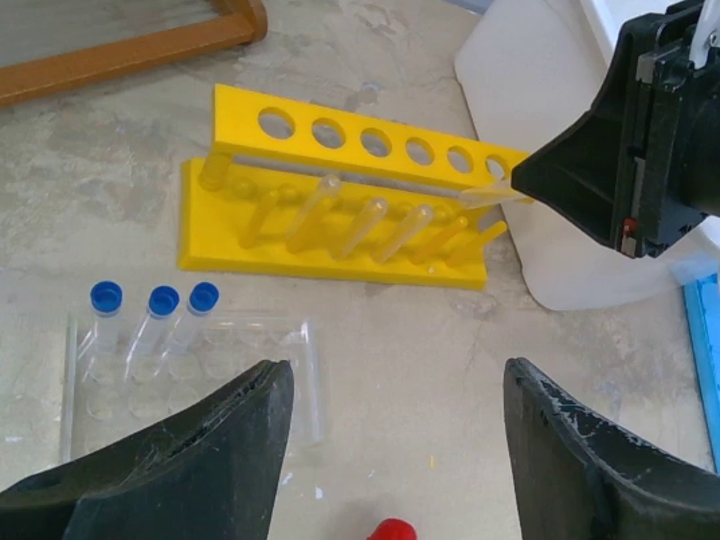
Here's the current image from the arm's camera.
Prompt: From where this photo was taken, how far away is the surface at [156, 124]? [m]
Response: 0.412 metres

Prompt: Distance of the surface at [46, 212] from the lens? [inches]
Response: 14.2 inches

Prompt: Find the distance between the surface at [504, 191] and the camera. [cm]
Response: 39.4 centimetres

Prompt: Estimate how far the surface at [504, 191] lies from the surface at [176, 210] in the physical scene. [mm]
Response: 220 millimetres

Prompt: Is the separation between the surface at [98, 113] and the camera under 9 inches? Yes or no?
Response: no

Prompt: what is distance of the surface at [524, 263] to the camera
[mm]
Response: 491 millimetres

